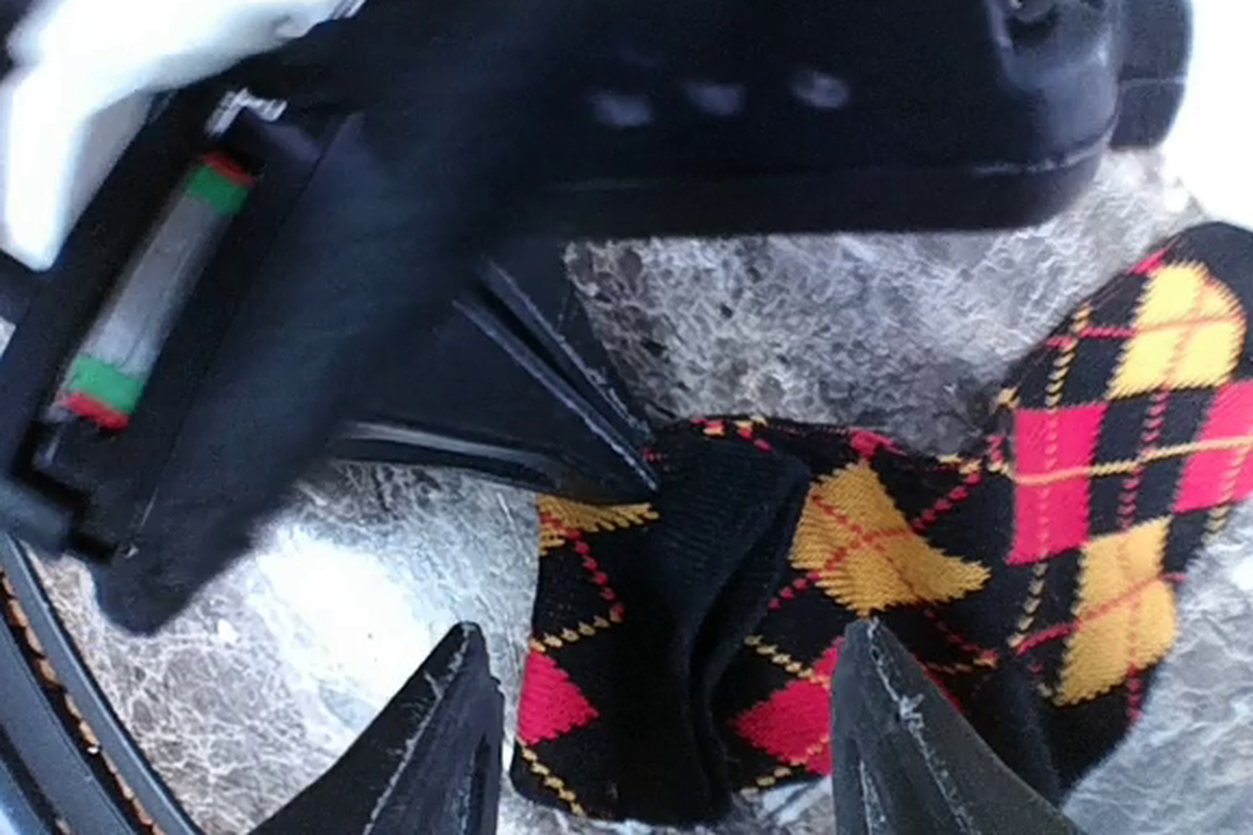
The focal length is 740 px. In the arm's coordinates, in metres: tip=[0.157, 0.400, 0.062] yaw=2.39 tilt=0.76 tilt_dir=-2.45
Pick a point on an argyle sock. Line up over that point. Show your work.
Argyle sock: pixel (1024, 558)
Going straight down, the gripper lands at: (643, 655)
Offset right in the image ~ 0.072 m
Offset up in the image ~ 0.014 m
Image right, in the arm's axes = (cos(yaw), sin(yaw)) = (cos(2.39), sin(2.39)) = (-0.731, 0.683)
Image up, in the arm's axes = (-sin(yaw), cos(yaw)) = (-0.683, -0.731)
Move = offset right * image right + offset up * image up = 0.072 * (-0.731, 0.683) + 0.014 * (-0.683, -0.731) = (-0.062, 0.039) m
Target = tip + move = (0.157, 0.400) + (-0.062, 0.039) = (0.095, 0.439) m
Length of the move = sqrt((-0.062)**2 + 0.039**2) = 0.073 m
Already lined up (within 0.02 m)? 0.073 >= 0.02, so no
